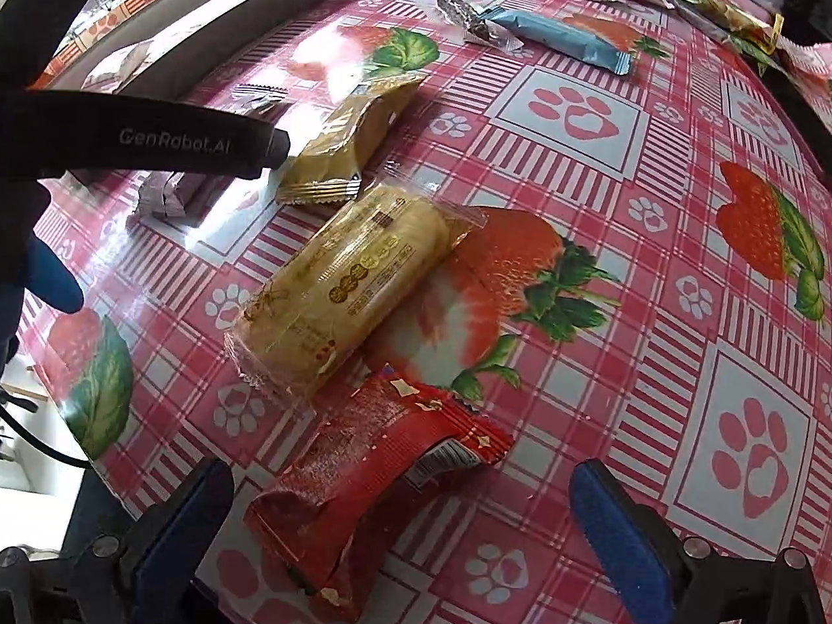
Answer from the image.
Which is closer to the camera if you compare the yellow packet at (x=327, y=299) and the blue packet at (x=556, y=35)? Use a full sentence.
Between the yellow packet at (x=327, y=299) and the blue packet at (x=556, y=35), the one that comes first in depth is the yellow packet.
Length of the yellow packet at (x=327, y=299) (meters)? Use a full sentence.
The longest visible dimension of the yellow packet at (x=327, y=299) is 0.086 meters.
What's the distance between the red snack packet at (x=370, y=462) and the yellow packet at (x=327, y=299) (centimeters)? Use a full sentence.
From the red snack packet at (x=370, y=462) to the yellow packet at (x=327, y=299) it is 5.0 centimeters.
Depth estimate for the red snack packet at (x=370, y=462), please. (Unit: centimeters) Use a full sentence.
From the lens, the red snack packet at (x=370, y=462) is about 9.9 centimeters away.
